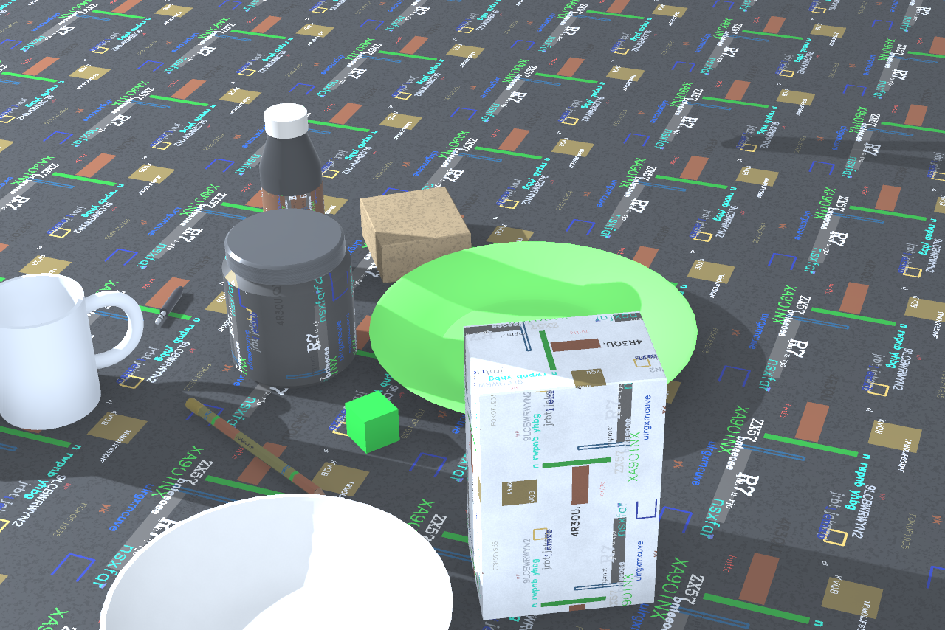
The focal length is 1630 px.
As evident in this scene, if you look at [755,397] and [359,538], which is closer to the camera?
[359,538]

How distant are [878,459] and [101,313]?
55.1cm

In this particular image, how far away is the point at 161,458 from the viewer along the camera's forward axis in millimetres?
1030

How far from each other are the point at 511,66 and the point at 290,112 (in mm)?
428

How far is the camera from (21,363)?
102.9 cm

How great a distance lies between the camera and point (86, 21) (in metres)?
1.63

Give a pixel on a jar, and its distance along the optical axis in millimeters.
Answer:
(289, 298), 1046 millimeters

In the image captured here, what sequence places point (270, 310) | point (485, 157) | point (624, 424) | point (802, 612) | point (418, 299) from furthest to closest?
1. point (485, 157)
2. point (418, 299)
3. point (270, 310)
4. point (802, 612)
5. point (624, 424)

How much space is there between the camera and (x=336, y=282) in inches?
41.74

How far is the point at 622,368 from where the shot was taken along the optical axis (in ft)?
2.74

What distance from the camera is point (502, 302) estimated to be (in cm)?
117.0

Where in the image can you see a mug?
[55, 350]

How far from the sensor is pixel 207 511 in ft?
3.04

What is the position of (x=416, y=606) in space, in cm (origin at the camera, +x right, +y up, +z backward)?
(-3.0, -15.8, -88.6)

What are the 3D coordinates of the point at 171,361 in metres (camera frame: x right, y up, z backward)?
(-0.207, -0.032, -1.122)

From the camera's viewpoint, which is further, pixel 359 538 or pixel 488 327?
pixel 359 538

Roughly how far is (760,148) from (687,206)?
0.12 meters

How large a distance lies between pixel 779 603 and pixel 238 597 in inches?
11.94

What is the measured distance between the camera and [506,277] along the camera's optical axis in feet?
3.89
